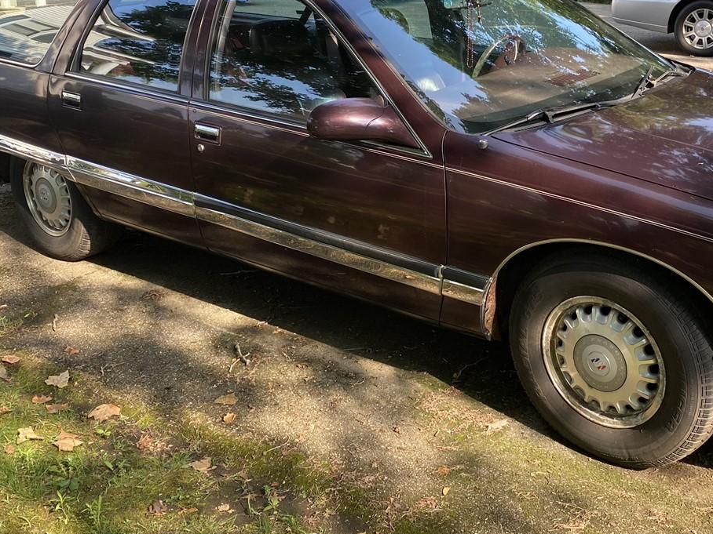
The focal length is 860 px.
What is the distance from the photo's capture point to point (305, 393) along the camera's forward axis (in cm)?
353

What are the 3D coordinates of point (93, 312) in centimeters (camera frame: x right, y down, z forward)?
(-129, 22, 434)

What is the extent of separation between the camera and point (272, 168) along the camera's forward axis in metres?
3.49

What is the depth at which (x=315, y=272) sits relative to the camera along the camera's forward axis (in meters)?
3.58

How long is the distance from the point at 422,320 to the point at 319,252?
505 millimetres

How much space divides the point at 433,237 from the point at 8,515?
1668mm

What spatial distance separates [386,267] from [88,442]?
4.15ft

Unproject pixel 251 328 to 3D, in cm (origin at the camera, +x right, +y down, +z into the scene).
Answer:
(-49, 28, 410)

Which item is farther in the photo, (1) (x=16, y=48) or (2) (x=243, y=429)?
(1) (x=16, y=48)

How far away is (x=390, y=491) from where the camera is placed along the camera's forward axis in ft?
9.60

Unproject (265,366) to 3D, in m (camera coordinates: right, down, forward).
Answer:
(-0.38, 0.42, 3.75)

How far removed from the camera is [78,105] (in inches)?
165

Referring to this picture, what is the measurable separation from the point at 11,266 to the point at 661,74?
3.61 meters

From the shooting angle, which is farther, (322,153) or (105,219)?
(105,219)

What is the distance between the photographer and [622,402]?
113 inches

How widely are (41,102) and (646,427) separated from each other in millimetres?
3273

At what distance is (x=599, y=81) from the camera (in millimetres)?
3504

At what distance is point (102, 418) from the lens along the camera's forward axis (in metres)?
3.41

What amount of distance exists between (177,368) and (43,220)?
163 cm

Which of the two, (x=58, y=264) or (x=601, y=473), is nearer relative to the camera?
(x=601, y=473)

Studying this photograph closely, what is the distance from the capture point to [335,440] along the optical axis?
3218mm
